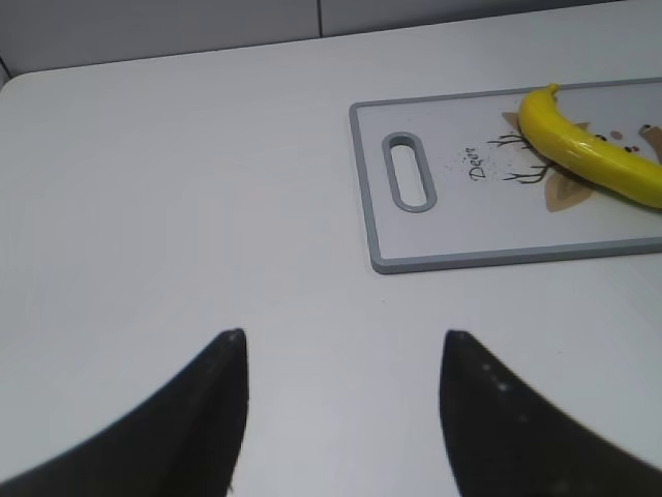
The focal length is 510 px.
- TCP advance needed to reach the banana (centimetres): 33
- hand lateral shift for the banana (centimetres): right: 22
